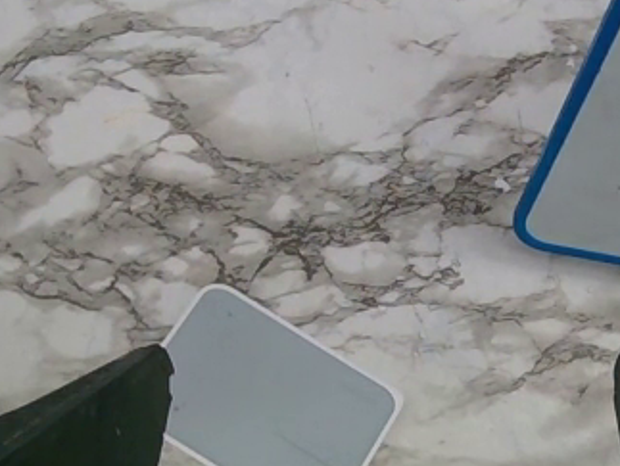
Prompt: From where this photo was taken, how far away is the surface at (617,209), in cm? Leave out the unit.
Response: 32.5

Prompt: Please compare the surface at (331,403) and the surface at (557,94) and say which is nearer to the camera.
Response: surface at (331,403)

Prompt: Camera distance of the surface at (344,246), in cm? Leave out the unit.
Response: 37.2

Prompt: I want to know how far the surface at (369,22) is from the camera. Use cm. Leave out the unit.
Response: 41.2

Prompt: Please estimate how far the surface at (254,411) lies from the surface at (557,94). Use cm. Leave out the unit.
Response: 23.2

